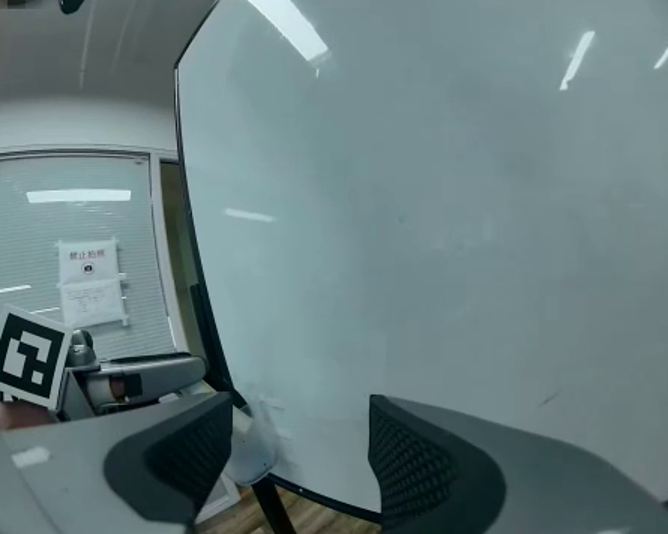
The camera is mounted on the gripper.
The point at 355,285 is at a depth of 17.3 cm.
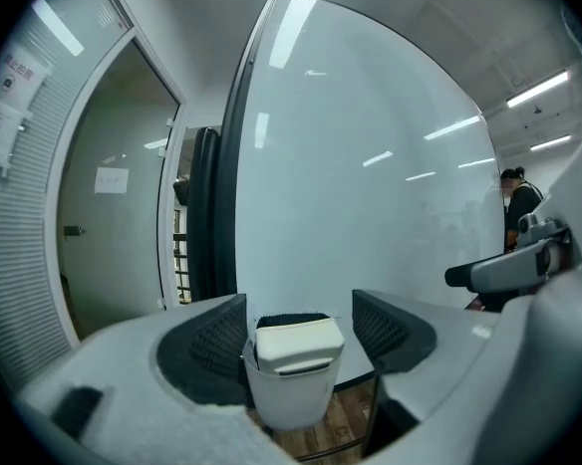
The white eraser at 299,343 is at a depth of 8.0 cm.
